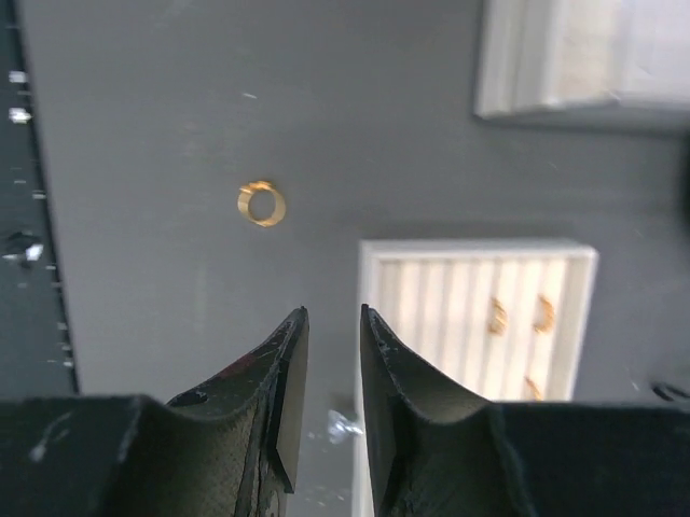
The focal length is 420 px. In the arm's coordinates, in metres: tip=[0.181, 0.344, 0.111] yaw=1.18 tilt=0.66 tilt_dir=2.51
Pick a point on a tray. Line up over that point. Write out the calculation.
Tray: pixel (431, 312)
Going straight down, the gripper lands at: (304, 258)
Offset right in the picture ~ 0.073 m
Offset up in the picture ~ -0.033 m
Picture right, in the arm's axes = (cos(yaw), sin(yaw)) = (cos(1.18), sin(1.18)) = (0.381, 0.925)
Picture up, in the arm's axes = (-sin(yaw), cos(yaw)) = (-0.925, 0.381)
Move = offset right * picture right + offset up * picture up = 0.073 * (0.381, 0.925) + (-0.033) * (-0.925, 0.381) = (0.058, 0.055) m
Goal = tip + move = (0.181, 0.344) + (0.058, 0.055) = (0.239, 0.399) m
Length of the move = sqrt(0.058**2 + 0.055**2) = 0.080 m
Lined up before moving (within 0.02 m)? 0.080 >= 0.02, so no
